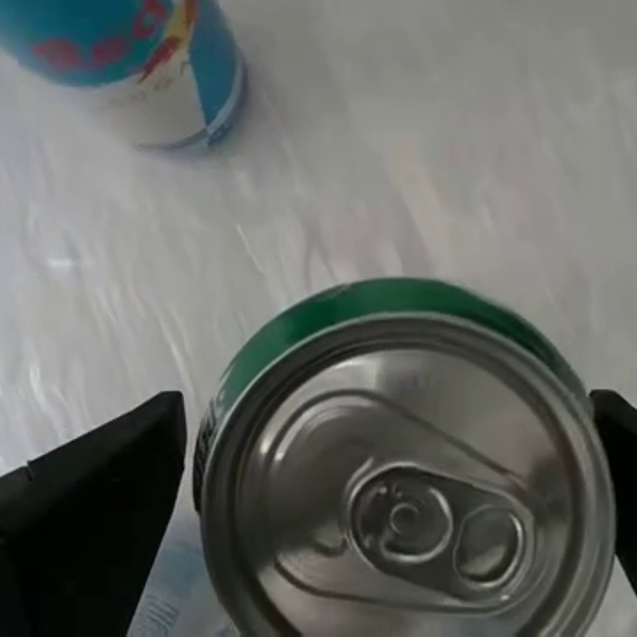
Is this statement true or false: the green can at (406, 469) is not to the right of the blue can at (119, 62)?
false
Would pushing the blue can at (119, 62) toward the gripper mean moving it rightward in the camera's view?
yes
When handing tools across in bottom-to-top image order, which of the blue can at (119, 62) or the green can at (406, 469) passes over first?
the green can
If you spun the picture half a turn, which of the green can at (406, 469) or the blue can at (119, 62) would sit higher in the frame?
the green can
